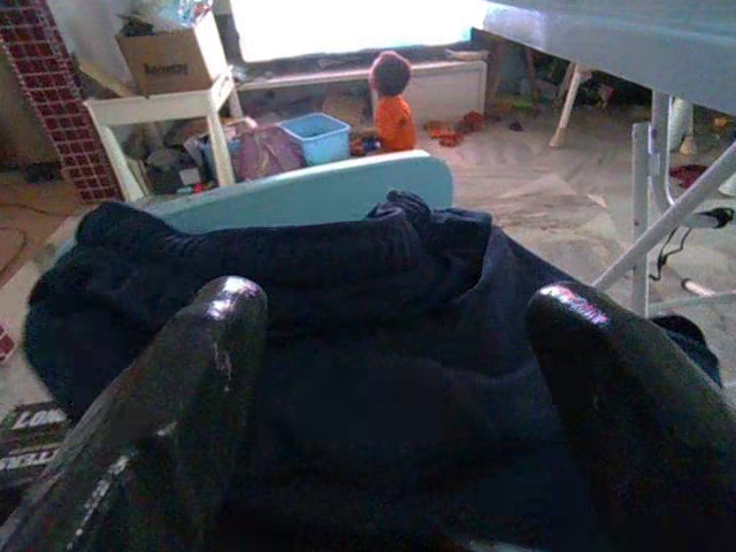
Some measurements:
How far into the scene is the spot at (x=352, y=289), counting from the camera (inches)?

About 8.6 in

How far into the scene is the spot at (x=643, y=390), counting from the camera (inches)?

About 2.5 in

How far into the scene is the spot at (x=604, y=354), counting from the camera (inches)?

About 2.9 in

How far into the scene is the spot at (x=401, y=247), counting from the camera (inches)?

About 8.7 in

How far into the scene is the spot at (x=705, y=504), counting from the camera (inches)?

About 2.2 in

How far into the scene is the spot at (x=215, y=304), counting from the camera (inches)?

About 3.2 in

